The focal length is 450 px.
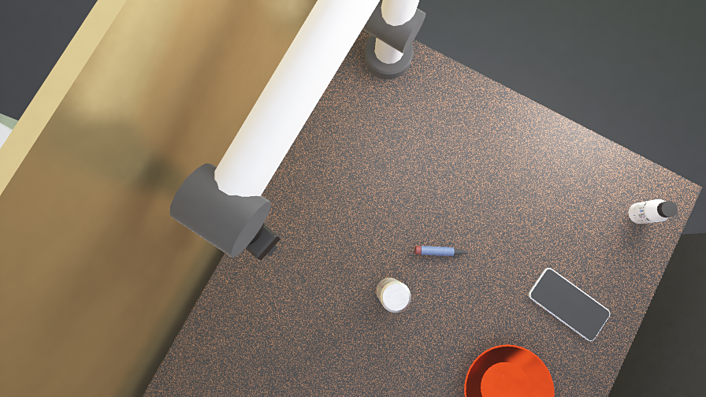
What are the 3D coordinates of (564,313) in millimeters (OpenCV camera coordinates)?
(420, 227, 890)

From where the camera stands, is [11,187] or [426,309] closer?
[11,187]

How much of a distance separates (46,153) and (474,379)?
0.802 metres

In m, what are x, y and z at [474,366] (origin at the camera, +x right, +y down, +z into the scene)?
(0.235, 0.324, 0.865)

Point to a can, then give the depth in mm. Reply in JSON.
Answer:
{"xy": [393, 294], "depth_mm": 770}

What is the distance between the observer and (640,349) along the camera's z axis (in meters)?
1.156

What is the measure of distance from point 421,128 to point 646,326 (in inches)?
32.38

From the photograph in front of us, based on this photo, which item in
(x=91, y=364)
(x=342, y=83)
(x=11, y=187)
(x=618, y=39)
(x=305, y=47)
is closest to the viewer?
(x=11, y=187)

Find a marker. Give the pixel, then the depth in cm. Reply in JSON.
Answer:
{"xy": [438, 250], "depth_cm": 89.5}

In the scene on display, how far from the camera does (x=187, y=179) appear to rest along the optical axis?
496 millimetres

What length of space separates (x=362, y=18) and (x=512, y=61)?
4.763 ft

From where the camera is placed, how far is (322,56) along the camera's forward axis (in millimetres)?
494

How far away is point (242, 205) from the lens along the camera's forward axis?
49.7 cm

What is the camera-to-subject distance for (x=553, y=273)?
2.952ft

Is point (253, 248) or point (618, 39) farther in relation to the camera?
point (618, 39)

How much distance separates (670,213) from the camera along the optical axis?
2.735 feet

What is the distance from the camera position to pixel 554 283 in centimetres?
89.7

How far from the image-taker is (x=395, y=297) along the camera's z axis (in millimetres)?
769

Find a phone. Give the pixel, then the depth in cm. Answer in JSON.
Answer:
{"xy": [569, 304], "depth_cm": 89.2}

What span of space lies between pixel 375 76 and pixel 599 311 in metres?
0.658

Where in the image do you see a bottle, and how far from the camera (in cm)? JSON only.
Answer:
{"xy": [652, 211], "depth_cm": 85.4}
